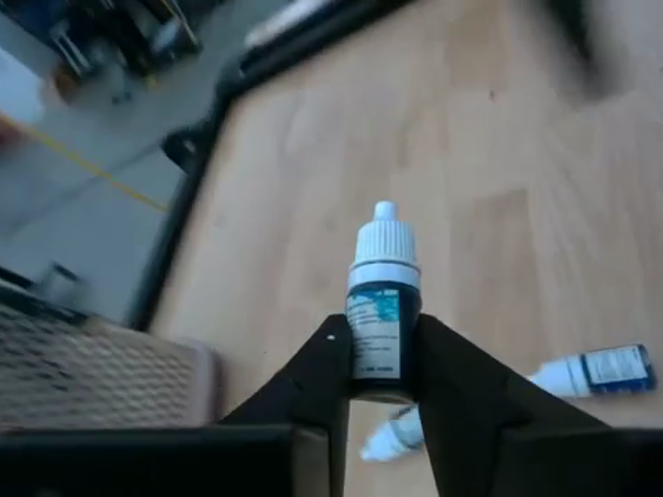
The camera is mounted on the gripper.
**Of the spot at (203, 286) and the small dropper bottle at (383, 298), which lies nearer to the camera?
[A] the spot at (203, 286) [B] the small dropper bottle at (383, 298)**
B

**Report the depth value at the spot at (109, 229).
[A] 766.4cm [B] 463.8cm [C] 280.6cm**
C

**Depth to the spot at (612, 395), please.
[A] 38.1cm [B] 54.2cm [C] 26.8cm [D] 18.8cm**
D

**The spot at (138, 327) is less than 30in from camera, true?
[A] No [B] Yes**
B

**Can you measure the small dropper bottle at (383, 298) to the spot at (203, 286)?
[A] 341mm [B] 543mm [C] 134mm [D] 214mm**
A

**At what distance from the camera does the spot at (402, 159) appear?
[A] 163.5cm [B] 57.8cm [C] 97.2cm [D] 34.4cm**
D

